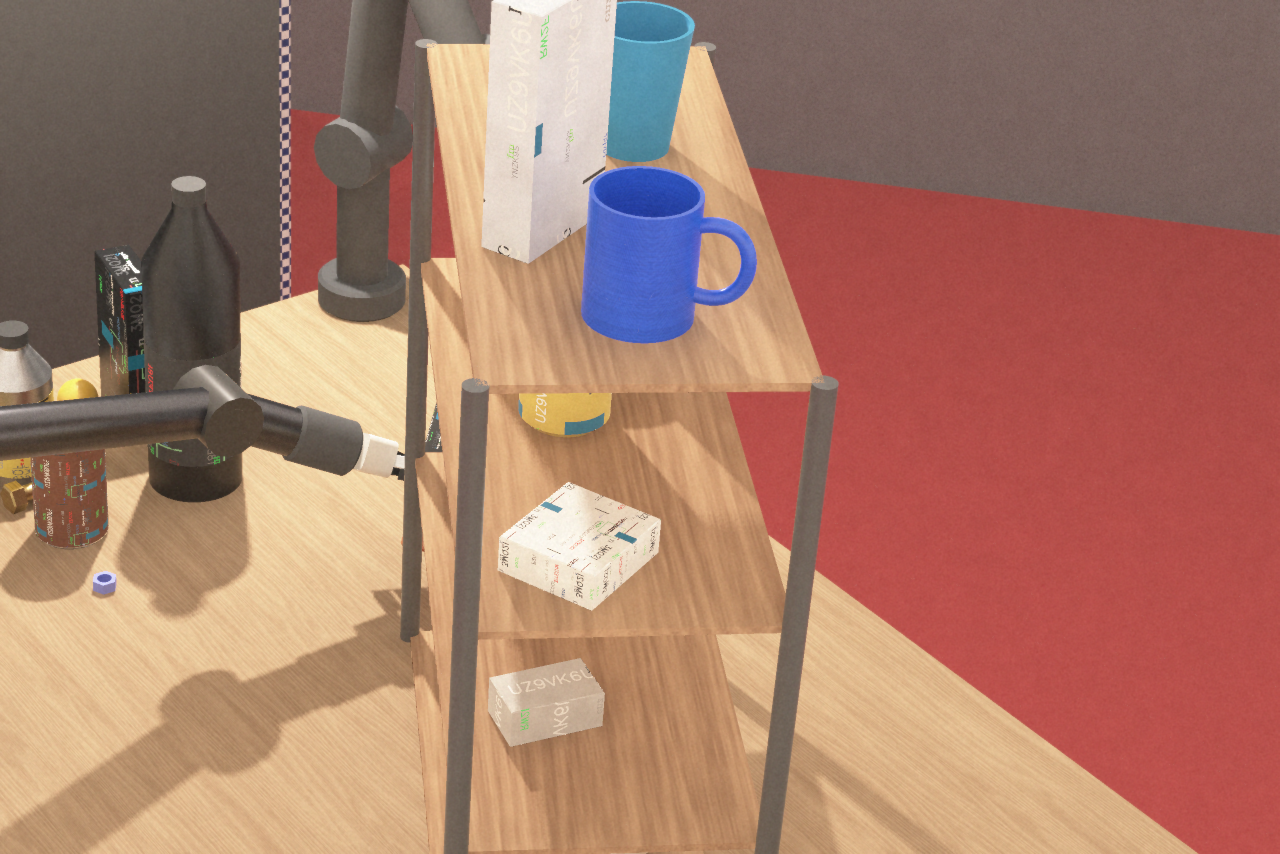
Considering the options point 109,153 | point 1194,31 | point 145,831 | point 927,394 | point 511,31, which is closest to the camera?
point 511,31

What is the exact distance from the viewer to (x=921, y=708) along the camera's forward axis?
227.5cm

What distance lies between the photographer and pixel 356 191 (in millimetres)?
2704

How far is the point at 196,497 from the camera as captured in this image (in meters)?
2.461

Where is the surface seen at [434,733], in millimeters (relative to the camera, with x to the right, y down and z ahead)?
(-171, 255, 2191)

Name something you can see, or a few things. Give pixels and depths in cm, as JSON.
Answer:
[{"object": "cup", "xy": [646, 78], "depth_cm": 182.3}, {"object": "nut", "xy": [104, 582], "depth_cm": 233.1}]

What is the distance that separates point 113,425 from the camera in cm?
212.4

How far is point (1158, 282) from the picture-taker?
15.493 feet

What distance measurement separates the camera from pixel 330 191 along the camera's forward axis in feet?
15.745

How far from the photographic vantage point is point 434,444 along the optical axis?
7.626 feet

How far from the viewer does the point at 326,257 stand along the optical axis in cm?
458.9

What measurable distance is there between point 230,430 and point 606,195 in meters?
0.655

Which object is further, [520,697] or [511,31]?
[520,697]

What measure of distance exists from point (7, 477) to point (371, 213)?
1.610 ft

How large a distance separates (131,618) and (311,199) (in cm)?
253.3

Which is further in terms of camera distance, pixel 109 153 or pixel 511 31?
pixel 109 153

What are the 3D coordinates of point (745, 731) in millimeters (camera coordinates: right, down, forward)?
(89, 258, 2232)

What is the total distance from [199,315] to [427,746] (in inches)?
18.19
